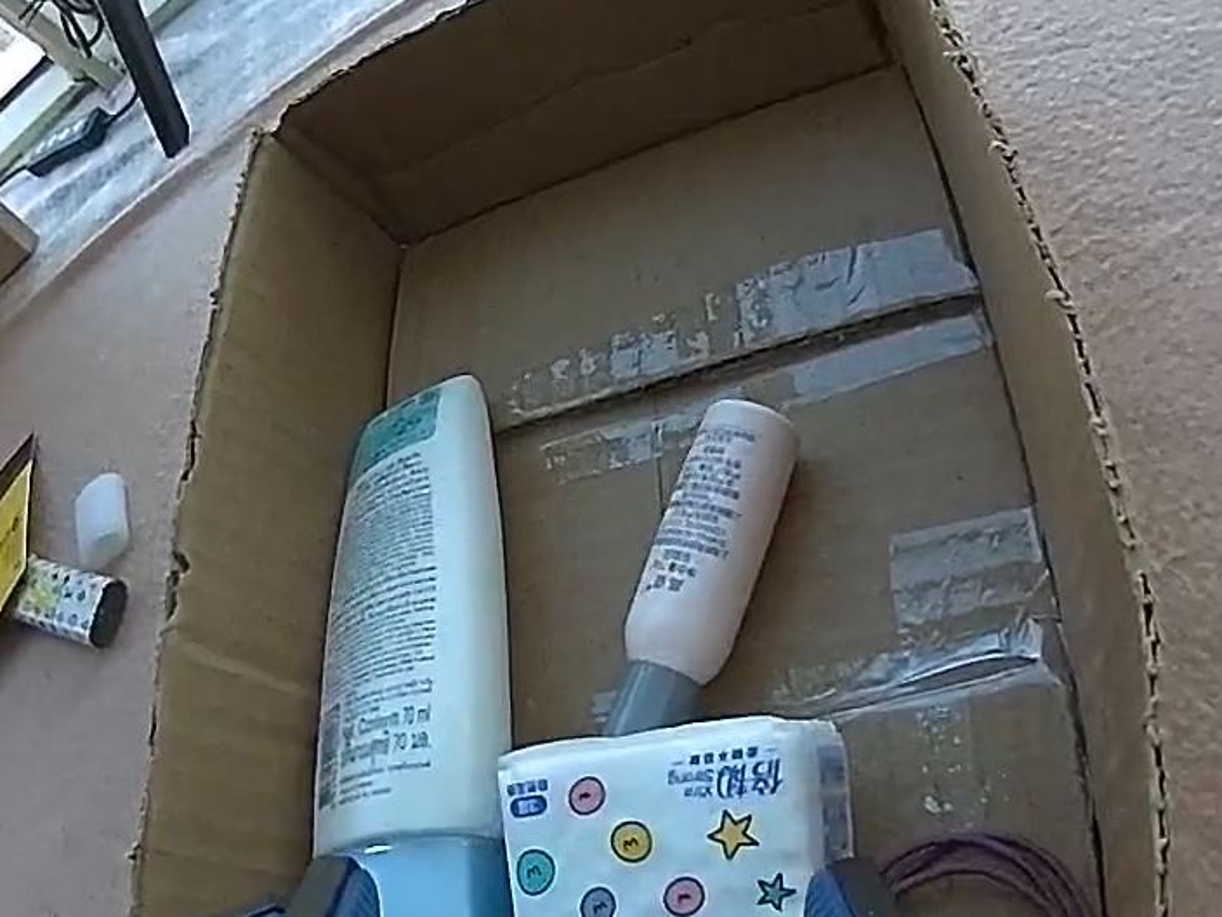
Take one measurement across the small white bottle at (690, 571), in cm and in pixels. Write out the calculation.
Real span ≈ 2.1 cm
Endpoints: (647, 556), (752, 592)
Span in pixels = √((752 − 647)² + (592 − 556)²) = 111 px
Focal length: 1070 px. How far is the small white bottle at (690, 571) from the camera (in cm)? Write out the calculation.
Depth = focal length × real span ÷ span in pixels = 1070 × 2.1 ÷ 111 = 20.2 cm
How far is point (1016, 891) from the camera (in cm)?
16.5
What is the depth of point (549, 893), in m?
0.175
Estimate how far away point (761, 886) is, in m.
0.156
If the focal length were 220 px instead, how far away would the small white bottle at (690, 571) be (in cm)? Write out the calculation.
Depth = focal length × real span ÷ span in pixels = 220 × 2.1 ÷ 111 = 4.2 cm
